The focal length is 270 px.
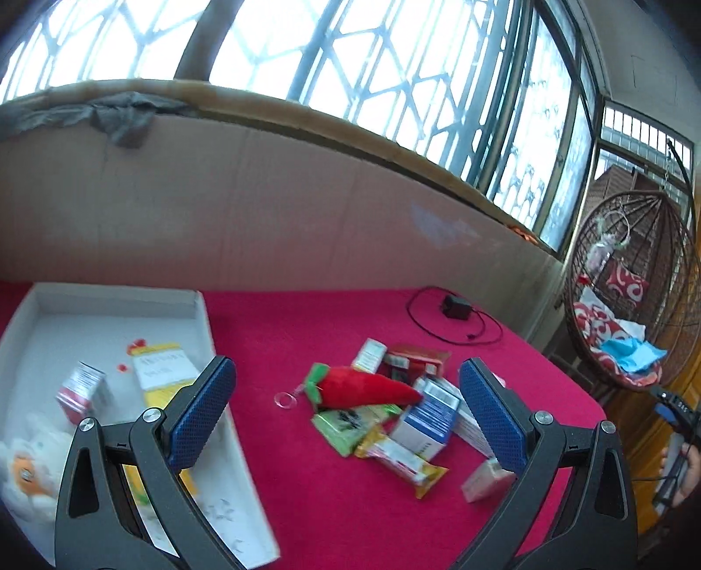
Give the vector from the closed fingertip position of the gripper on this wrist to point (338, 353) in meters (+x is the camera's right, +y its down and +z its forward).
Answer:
(-0.011, 0.056, 0.235)

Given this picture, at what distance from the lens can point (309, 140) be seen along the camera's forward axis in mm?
391

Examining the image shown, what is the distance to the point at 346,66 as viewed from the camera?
50.3 centimetres

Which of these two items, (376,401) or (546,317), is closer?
(376,401)

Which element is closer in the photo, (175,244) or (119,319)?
(119,319)

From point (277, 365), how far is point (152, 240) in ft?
0.81

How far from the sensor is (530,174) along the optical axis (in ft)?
3.93

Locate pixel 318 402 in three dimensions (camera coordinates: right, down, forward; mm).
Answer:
(-28, 111, 244)

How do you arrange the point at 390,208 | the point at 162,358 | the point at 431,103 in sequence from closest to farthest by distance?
the point at 162,358, the point at 390,208, the point at 431,103

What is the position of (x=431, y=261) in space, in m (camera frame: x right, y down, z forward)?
(0.214, -0.065, 0.661)

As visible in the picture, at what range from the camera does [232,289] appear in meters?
0.41

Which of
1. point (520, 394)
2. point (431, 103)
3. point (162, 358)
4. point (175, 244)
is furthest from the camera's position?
point (431, 103)

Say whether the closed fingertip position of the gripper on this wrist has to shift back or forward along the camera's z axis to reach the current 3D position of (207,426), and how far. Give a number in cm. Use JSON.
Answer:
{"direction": "back", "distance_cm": 5.3}

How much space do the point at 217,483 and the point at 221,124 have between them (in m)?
0.39

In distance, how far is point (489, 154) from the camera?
75.3 centimetres

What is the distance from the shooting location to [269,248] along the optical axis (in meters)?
0.41

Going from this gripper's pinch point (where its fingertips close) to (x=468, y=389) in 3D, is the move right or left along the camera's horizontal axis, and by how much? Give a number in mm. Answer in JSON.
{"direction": "right", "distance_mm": 50}

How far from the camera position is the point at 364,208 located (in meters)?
0.47

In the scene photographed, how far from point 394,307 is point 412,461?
1.181ft

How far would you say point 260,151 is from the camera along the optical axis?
0.33 meters

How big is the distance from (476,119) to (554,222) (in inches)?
55.48

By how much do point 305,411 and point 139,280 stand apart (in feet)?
0.99

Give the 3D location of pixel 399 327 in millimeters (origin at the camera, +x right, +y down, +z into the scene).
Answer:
(95, 73, 481)

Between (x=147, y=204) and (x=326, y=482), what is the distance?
38.3 centimetres

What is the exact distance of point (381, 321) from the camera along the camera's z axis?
18.98 inches

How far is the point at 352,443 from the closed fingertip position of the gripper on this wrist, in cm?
15.1

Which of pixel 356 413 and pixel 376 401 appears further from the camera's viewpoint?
pixel 356 413
